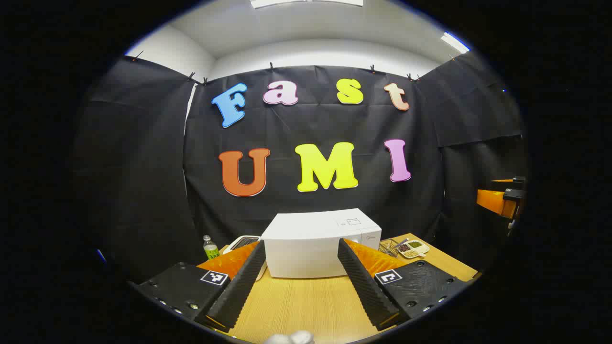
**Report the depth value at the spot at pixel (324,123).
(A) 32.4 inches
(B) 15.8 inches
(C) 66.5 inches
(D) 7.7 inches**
A

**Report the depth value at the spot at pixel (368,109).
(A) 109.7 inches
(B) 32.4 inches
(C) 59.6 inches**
B

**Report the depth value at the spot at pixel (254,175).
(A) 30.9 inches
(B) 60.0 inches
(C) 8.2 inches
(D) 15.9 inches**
A

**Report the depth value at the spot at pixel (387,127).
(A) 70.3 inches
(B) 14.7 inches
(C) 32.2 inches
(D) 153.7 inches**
C

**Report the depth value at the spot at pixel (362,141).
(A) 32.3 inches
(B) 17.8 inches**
A

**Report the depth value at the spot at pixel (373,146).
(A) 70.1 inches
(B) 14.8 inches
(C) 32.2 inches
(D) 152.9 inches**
C

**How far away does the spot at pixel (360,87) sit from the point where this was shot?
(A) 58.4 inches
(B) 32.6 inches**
B

